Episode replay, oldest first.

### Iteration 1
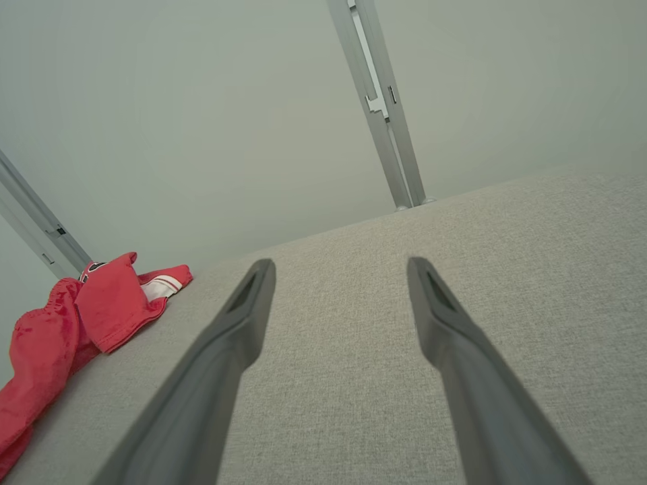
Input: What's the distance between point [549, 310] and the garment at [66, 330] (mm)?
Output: Roughly 560 millimetres in a straight line.

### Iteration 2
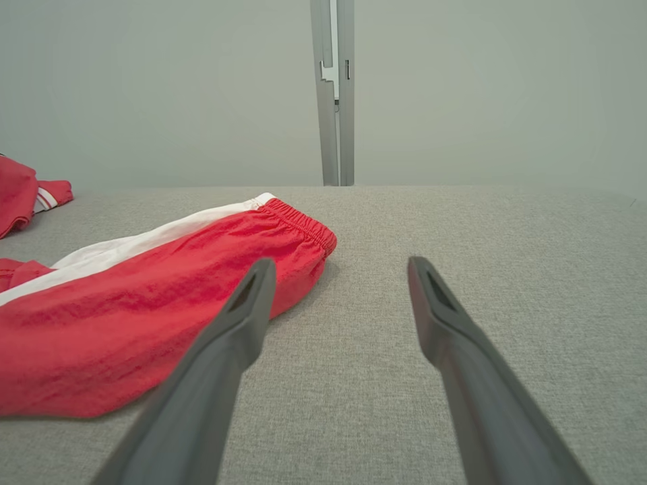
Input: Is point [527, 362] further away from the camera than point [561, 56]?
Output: no
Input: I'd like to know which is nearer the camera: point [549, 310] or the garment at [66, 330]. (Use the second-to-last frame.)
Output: It's point [549, 310].
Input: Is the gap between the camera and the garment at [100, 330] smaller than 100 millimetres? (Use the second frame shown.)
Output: no

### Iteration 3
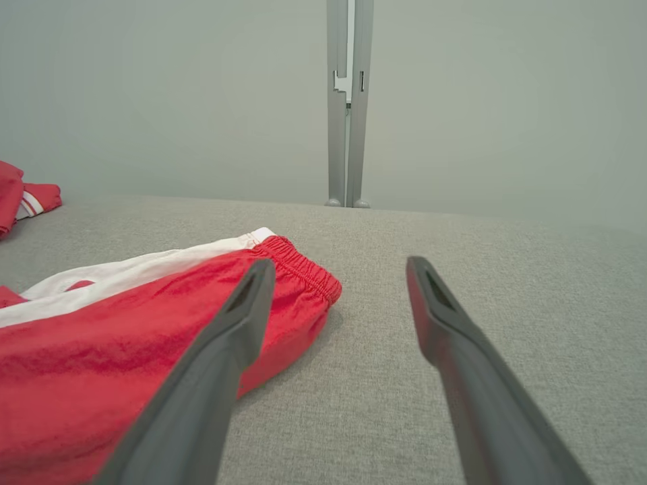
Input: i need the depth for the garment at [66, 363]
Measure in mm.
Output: About 189 millimetres.

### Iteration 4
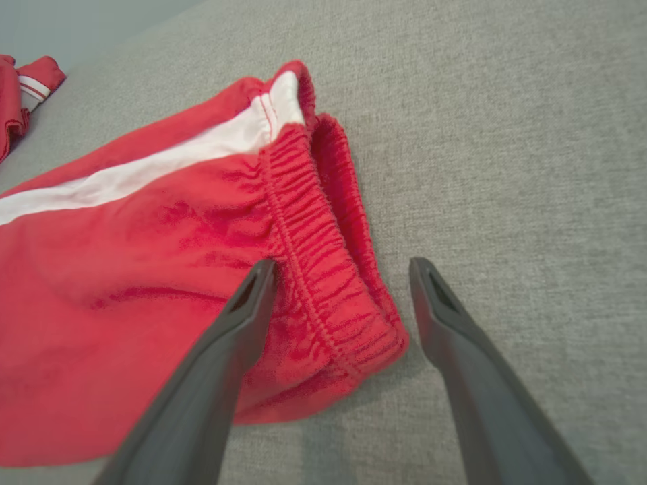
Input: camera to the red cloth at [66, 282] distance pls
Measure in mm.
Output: It's about 157 millimetres away.
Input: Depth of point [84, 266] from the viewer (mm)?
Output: Roughly 155 millimetres.
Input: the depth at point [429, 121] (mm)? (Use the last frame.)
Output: Roughly 142 millimetres.
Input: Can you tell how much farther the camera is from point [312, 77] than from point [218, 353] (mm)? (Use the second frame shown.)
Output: Around 592 millimetres, I think.
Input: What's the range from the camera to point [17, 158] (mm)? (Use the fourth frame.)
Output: Roughly 309 millimetres.
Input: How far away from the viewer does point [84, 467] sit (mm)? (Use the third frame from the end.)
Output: Approximately 180 millimetres.
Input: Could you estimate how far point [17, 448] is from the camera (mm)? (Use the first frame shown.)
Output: Looks like 350 millimetres.
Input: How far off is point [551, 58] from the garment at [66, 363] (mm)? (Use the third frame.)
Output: I'd say 750 millimetres.
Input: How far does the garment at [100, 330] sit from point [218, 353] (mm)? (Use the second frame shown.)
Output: I get 182 millimetres.
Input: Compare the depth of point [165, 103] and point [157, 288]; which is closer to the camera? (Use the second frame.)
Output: Point [157, 288], I think.
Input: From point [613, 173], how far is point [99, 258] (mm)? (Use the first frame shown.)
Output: roughly 1254 millimetres
